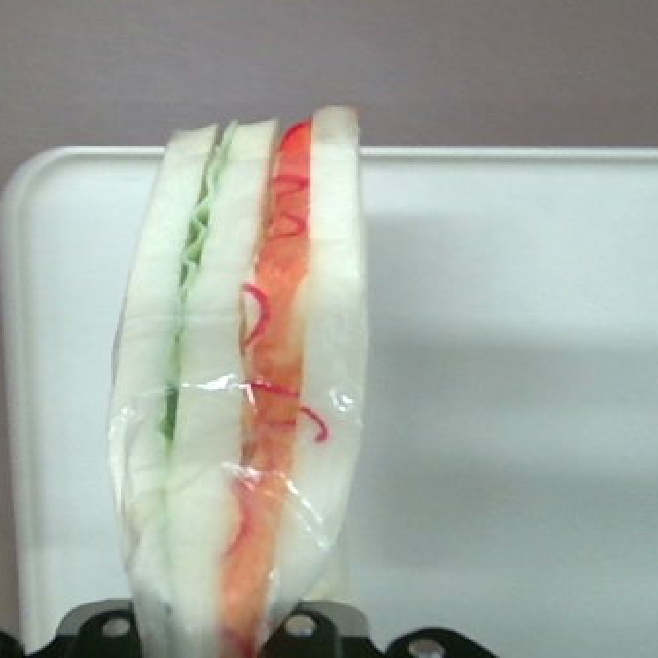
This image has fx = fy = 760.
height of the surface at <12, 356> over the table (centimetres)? 0.0 centimetres
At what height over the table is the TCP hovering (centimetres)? 17.7 centimetres
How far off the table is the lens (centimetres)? 32.9 centimetres
